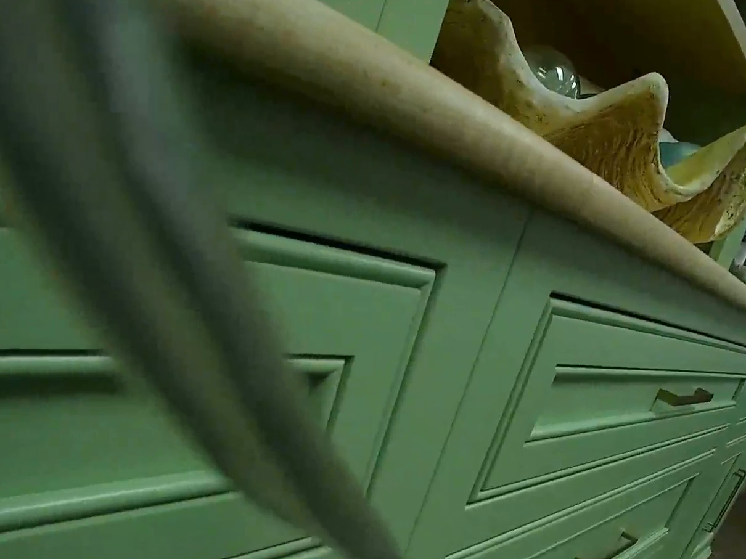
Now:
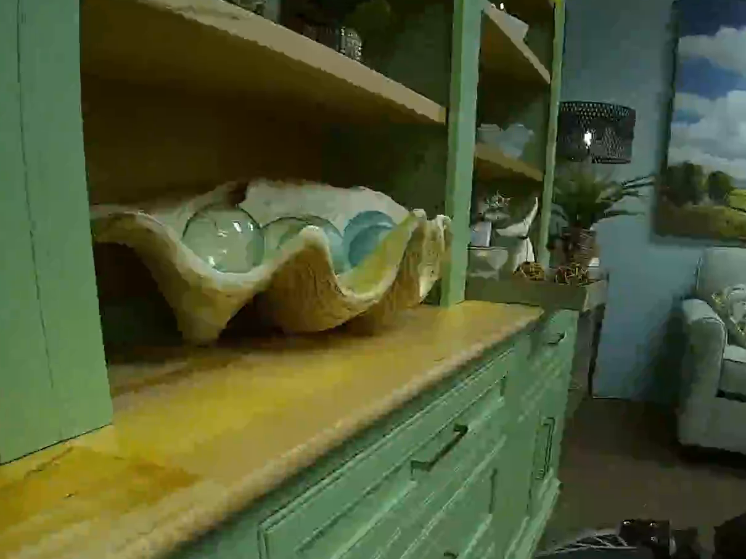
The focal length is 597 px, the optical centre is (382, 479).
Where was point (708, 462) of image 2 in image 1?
out of view
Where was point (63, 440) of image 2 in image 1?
hidden
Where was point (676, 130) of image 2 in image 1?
out of view
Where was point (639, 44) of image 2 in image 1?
out of view
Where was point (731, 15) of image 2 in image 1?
out of view
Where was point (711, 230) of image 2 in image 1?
out of view
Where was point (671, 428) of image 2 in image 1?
out of view
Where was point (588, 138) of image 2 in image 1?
out of view
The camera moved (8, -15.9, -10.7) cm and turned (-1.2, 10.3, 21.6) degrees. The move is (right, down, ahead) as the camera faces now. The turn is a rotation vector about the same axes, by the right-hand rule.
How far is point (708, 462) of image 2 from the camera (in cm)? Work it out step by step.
Same point in image 1: out of view, so can't triangulate
Depth by eye ≈ 250.1 cm
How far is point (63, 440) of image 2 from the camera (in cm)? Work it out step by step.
Same point in image 1: hidden, so can't triangulate
Depth by eye ≈ 42.6 cm
